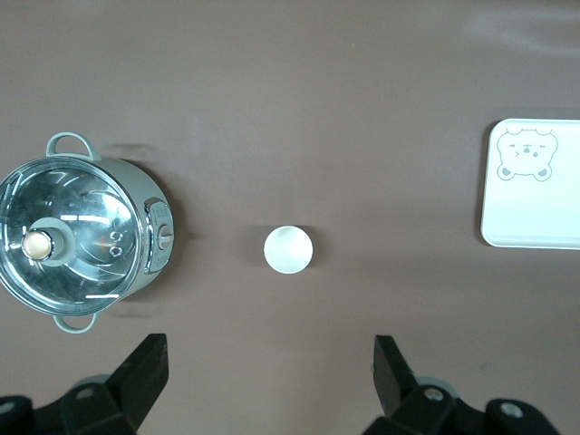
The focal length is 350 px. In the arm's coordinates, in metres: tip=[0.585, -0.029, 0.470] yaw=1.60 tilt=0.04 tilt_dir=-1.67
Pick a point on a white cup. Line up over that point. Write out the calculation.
White cup: pixel (288, 245)
Where the gripper would land: (296, 239)
Gap right in the image ≈ -0.013 m
Gap up in the image ≈ -0.009 m
Image right, in the arm's axes = (cos(yaw), sin(yaw)) = (cos(1.60), sin(1.60)) = (-0.029, 1.000)
Image up, in the arm's axes = (-sin(yaw), cos(yaw)) = (-1.000, -0.029)
Move = gap right * image right + gap up * image up = -0.013 * (-0.029, 1.000) + (-0.009) * (-1.000, -0.029) = (0.009, -0.013) m
New position = tip + move = (0.585, -0.029) + (0.009, -0.013) = (0.594, -0.042) m
Distance to move = sqrt(0.009^2 + (-0.013)^2) = 0.016 m
Lined up to begin with (within 0.02 m)? 0.016 < 0.02, so yes
